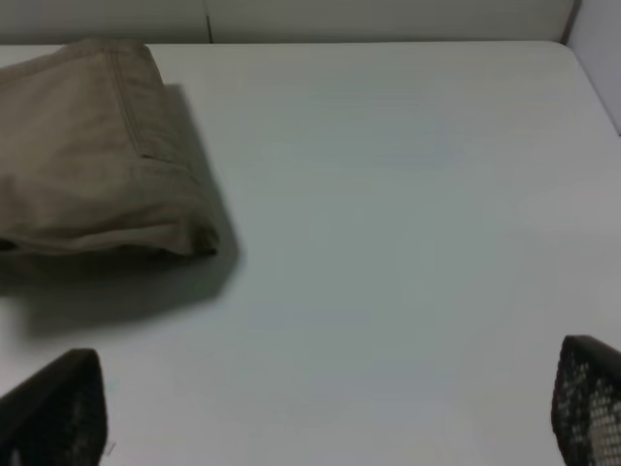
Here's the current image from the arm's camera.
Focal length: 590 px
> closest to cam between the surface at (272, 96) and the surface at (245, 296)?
the surface at (245, 296)
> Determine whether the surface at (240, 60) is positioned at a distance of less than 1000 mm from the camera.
yes
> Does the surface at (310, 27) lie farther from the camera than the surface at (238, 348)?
yes
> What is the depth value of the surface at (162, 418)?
388 mm
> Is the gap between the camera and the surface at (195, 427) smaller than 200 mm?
no
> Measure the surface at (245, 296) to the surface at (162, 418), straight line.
106 mm
